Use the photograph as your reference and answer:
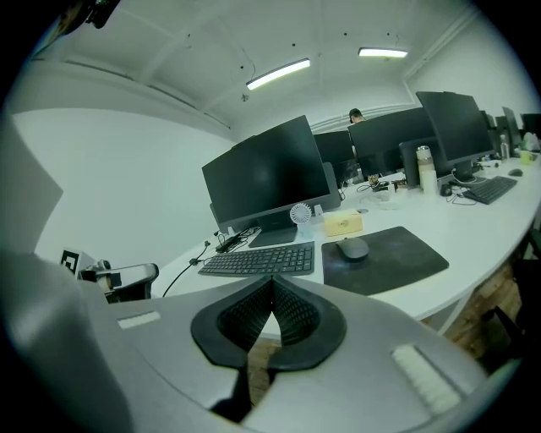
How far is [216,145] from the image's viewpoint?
8.493ft

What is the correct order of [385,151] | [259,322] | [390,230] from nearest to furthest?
[259,322], [390,230], [385,151]

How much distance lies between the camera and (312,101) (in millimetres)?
2494

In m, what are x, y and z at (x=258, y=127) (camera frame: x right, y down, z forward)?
(-0.373, -2.351, 3.086)

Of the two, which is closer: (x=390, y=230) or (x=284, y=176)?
(x=390, y=230)

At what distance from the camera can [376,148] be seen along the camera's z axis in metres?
0.645

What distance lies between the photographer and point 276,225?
0.606 m

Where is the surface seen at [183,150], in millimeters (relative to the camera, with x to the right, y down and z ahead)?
(-1473, -1038, 1743)

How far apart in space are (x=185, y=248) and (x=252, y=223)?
4.136 feet

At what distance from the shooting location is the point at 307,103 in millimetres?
2549

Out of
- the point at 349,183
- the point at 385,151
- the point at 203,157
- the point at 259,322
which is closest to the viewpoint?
the point at 259,322

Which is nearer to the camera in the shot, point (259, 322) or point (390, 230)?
point (259, 322)

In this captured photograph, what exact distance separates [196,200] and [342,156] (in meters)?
1.975

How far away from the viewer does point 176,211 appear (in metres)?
1.473

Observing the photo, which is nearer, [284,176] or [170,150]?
[284,176]

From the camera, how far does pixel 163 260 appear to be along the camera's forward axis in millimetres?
1155

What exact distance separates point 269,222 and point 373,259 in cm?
45.4

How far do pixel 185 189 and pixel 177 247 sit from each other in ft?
2.810

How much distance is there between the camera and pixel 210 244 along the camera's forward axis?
737 mm

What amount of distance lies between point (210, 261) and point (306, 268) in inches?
15.52

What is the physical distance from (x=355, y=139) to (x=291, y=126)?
595mm

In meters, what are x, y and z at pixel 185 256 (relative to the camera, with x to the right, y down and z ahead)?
(-0.514, 0.257, 0.655)

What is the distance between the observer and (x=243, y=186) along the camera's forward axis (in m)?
0.532
